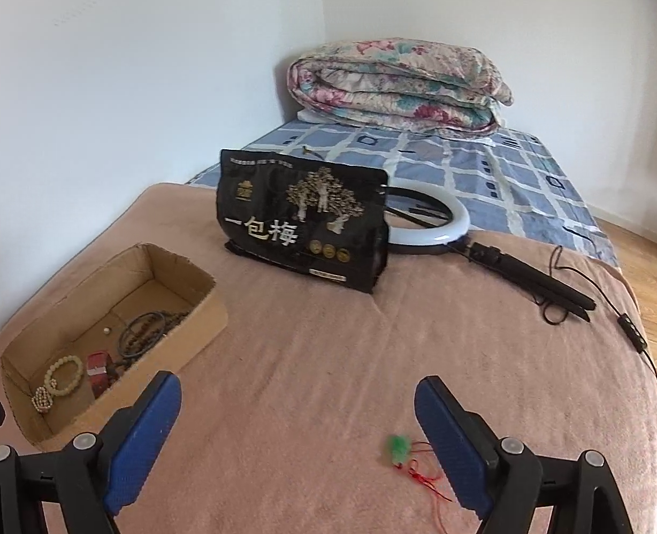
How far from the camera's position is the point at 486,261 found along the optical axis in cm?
43.8

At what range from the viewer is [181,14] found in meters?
0.553

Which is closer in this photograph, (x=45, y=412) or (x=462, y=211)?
(x=45, y=412)

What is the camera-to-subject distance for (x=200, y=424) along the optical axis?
0.266m

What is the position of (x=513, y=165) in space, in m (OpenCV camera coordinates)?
(0.571, -0.313, 0.862)

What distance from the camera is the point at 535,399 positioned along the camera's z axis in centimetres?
27.8

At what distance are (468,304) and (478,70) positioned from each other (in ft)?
2.665

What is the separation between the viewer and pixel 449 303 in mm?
394

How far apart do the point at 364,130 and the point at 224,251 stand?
2.459ft

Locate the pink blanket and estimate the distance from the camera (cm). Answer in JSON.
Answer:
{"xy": [292, 340], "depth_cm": 34.9}

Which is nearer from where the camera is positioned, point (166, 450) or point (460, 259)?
point (166, 450)

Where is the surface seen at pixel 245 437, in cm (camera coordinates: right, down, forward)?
(-7.1, 15.2, 25.9)

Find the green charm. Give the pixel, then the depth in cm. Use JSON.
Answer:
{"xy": [398, 448], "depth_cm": 25.1}

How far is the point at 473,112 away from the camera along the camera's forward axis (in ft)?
3.037

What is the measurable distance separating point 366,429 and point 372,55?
1029 mm

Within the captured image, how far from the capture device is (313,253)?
40.8cm

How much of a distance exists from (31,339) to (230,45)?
2.867ft

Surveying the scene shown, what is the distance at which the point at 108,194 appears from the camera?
1.777ft

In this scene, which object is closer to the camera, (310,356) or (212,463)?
(212,463)
